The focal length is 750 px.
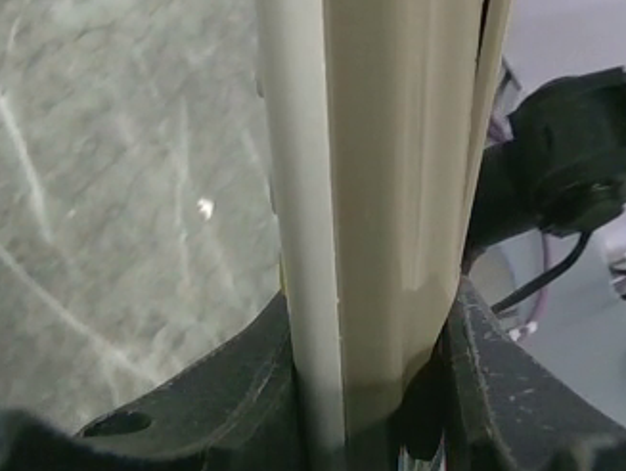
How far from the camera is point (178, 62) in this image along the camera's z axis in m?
0.372

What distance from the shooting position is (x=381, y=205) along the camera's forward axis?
0.075m

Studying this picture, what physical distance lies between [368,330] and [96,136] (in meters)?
0.254

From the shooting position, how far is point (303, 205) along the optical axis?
77 mm

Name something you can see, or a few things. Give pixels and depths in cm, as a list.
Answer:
- remote (378, 119): 6.8 cm

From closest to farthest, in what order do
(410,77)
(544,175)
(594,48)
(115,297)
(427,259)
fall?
1. (410,77)
2. (427,259)
3. (115,297)
4. (544,175)
5. (594,48)

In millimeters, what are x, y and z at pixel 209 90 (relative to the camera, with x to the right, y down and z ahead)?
(-50, -72, 382)

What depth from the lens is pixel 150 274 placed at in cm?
31.5

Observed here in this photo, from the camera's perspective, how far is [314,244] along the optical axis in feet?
0.262

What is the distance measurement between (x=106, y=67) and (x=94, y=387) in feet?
0.452

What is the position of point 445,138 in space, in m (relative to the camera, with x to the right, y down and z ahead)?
(0.014, -0.010, 0.076)

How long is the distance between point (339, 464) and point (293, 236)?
37mm

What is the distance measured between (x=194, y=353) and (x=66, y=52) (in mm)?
134

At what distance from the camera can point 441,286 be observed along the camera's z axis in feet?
0.313

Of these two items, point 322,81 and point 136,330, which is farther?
point 136,330

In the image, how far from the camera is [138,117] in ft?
1.110

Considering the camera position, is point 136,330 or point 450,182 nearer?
point 450,182

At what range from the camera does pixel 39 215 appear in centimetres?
28.6
